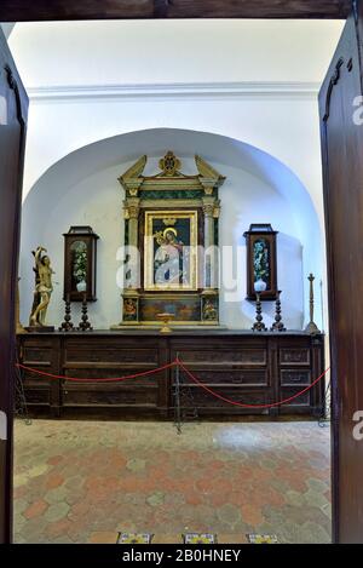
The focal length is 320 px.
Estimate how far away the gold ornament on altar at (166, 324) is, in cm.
479.1
